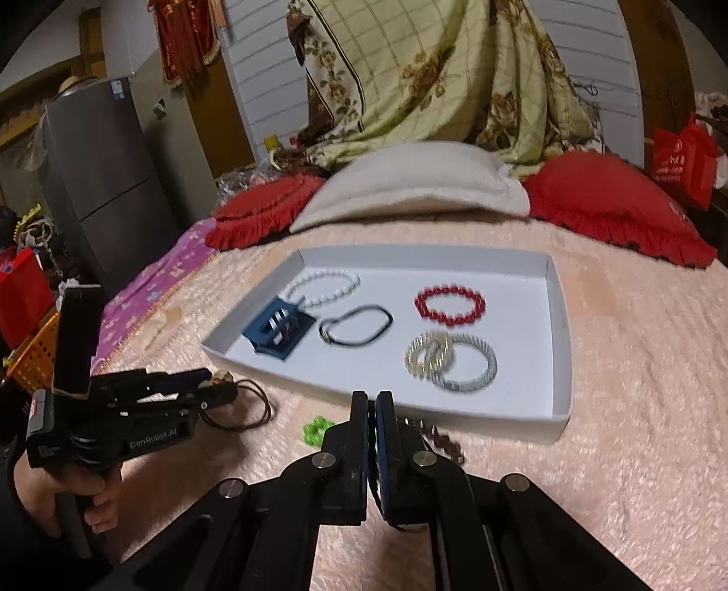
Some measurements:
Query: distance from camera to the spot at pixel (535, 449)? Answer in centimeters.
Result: approx. 15.0 centimeters
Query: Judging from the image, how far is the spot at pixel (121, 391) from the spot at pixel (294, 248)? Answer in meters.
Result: approx. 0.369 meters
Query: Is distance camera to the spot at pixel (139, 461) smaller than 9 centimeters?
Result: no
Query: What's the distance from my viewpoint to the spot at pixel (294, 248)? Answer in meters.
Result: approx. 0.497 meters
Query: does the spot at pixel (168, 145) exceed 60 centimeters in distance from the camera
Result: yes
